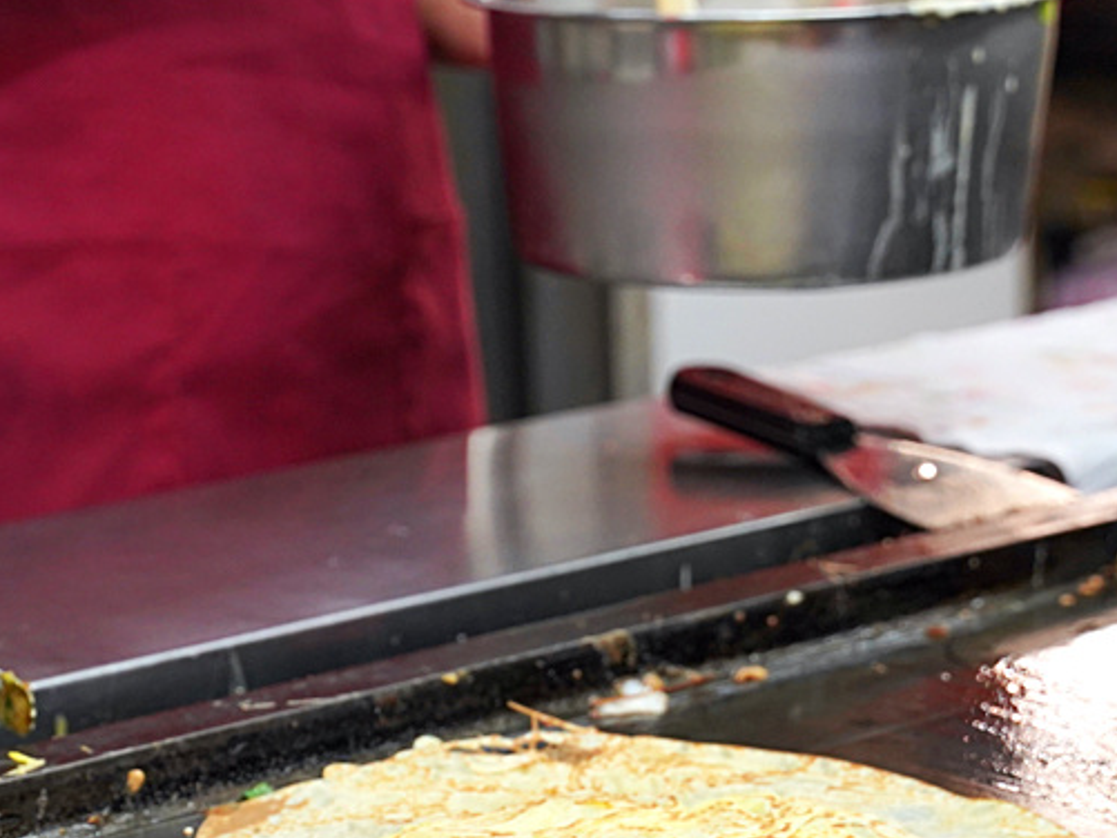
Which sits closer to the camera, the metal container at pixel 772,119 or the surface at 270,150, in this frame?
the metal container at pixel 772,119
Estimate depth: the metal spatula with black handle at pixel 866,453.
147.1 centimeters
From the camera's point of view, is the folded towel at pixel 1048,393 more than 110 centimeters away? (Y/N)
Y
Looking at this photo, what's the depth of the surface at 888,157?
133.9 centimeters
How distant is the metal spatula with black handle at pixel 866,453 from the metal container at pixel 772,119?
18.5 centimeters
